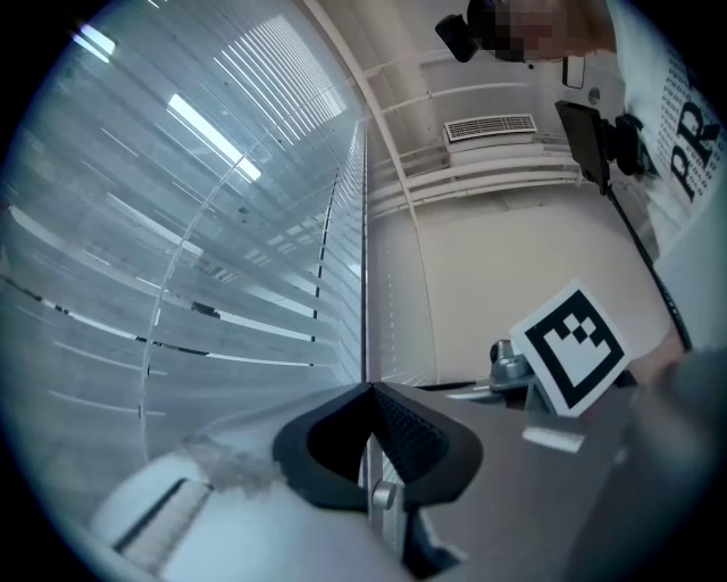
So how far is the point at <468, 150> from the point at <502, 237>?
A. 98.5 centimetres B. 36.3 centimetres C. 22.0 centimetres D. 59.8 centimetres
A. 98.5 centimetres
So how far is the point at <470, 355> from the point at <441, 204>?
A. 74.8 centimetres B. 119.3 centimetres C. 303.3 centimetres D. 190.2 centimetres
D. 190.2 centimetres
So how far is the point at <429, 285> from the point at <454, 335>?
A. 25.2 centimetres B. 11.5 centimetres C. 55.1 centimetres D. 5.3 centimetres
C. 55.1 centimetres
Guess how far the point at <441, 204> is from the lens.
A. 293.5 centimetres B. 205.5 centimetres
B. 205.5 centimetres
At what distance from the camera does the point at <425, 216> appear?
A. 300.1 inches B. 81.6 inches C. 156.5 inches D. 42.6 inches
B. 81.6 inches
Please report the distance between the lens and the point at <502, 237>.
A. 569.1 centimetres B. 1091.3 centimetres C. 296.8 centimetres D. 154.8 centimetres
D. 154.8 centimetres
